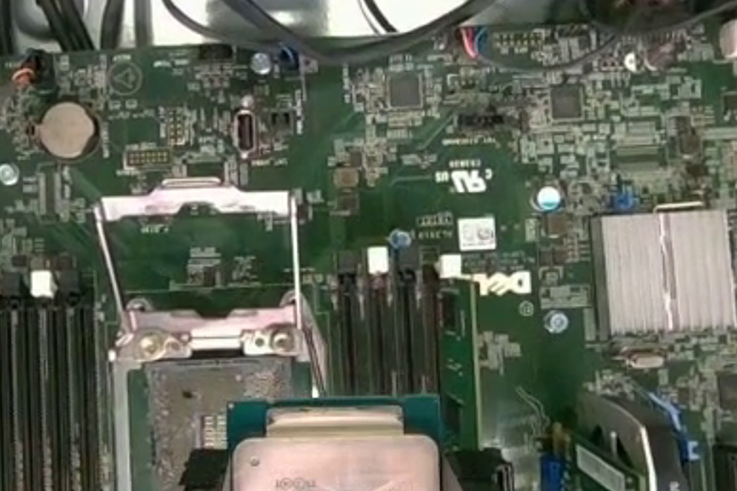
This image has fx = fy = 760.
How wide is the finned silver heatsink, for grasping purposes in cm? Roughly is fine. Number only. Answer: 5
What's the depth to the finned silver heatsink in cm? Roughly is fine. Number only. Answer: 26
